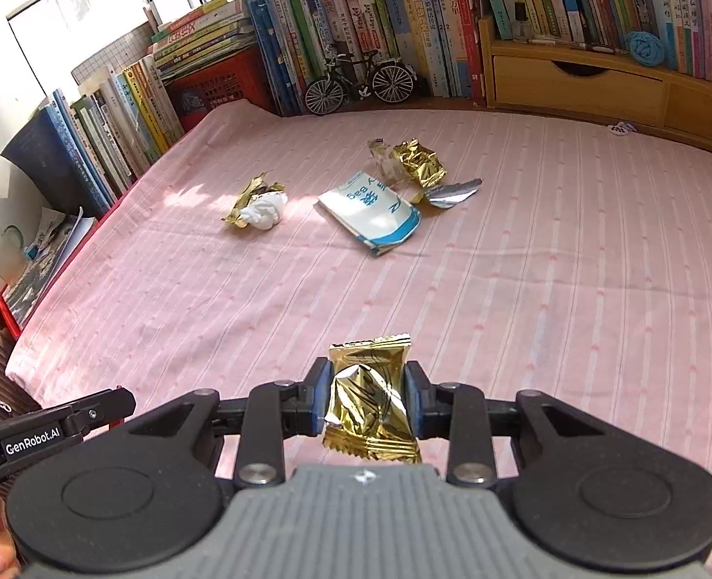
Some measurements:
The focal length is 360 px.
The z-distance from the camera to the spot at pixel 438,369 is 24.1 cm.
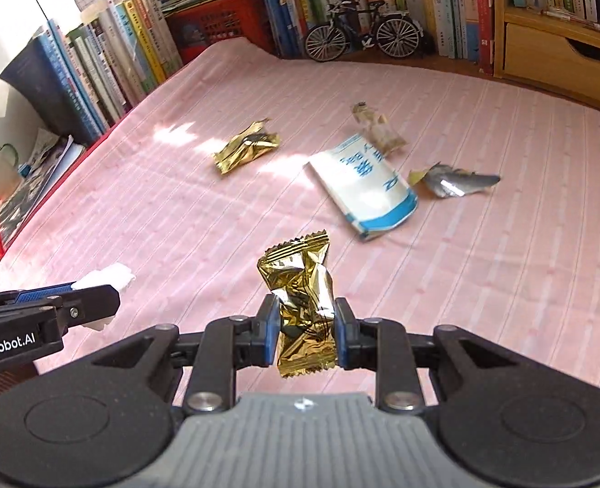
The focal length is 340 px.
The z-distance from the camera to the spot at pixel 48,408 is 4.6 cm.
